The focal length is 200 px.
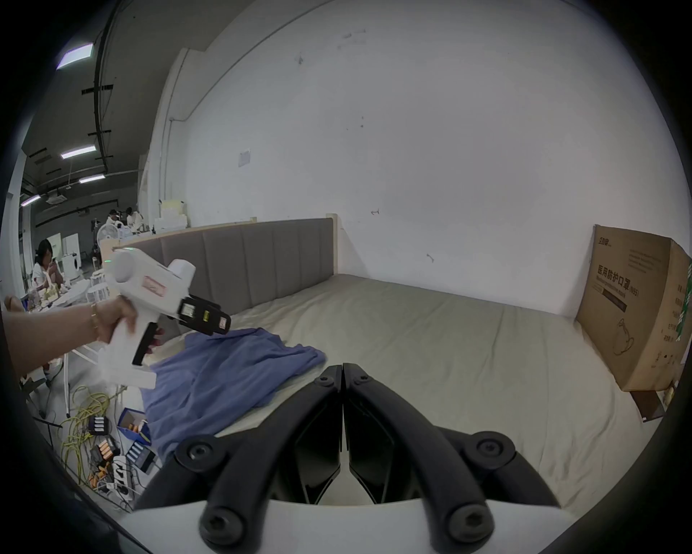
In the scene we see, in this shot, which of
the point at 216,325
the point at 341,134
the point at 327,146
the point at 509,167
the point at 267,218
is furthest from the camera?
the point at 267,218

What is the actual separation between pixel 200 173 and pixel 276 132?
6.327ft

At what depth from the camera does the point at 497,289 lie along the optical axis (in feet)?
2.801

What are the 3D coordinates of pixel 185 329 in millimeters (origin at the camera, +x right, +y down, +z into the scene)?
(-576, 185, 570)

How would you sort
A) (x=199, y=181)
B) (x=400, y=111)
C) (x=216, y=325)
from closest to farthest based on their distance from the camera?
1. (x=216, y=325)
2. (x=400, y=111)
3. (x=199, y=181)

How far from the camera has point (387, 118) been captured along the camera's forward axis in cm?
91.9

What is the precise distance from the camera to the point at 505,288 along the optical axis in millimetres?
831

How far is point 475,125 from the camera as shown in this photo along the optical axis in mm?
689

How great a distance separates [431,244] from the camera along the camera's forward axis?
1005 mm

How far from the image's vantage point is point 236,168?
1767 mm

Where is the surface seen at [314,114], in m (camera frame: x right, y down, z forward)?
(-0.229, -1.159, 1.151)

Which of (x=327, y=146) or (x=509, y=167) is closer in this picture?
(x=509, y=167)

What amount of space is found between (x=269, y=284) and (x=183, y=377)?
557mm

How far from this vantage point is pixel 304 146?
4.155 feet

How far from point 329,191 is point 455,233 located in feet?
2.655

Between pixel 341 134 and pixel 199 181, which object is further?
pixel 199 181

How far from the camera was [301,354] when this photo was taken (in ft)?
1.668

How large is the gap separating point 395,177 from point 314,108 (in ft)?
2.788

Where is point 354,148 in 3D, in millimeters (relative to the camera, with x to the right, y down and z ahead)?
(48, -781, 1083)

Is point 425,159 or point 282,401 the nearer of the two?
point 282,401

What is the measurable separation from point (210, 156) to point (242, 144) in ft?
3.144

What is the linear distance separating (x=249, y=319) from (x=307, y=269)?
17.66 inches

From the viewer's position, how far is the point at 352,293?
98.9 centimetres
